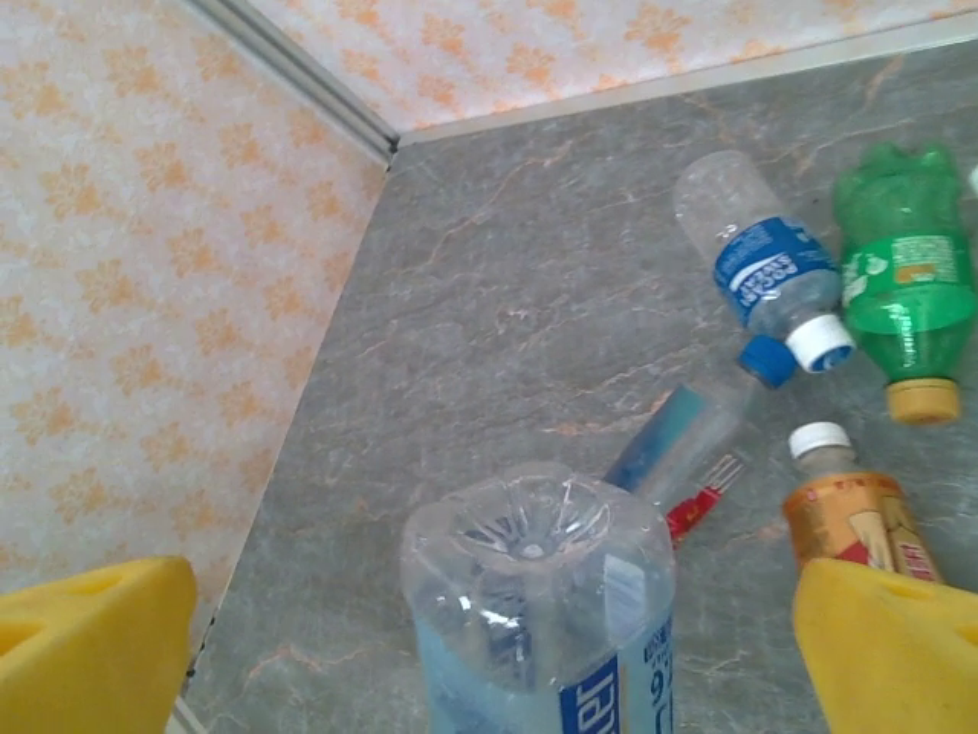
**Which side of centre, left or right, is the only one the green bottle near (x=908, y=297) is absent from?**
Left.

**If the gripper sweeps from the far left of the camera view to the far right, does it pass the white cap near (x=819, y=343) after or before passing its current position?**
After.

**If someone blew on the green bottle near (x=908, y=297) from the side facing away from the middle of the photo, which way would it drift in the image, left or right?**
Left.

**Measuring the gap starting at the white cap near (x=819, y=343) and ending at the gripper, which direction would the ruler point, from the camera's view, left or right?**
Left.

